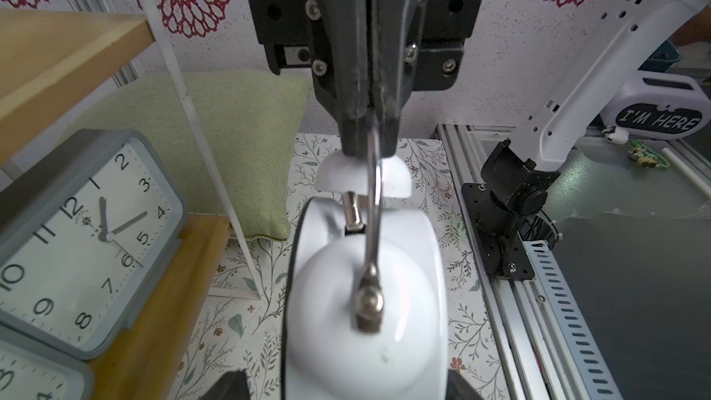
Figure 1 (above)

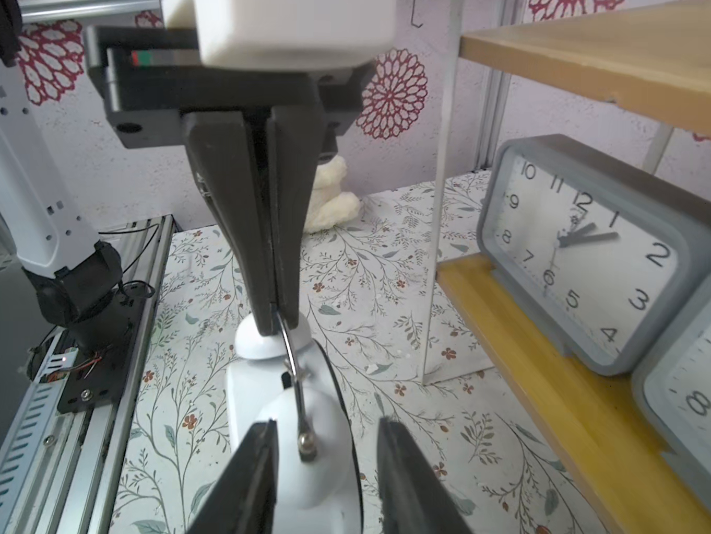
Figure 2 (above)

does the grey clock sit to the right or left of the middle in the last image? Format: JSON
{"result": "right"}
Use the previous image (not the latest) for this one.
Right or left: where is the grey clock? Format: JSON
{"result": "left"}
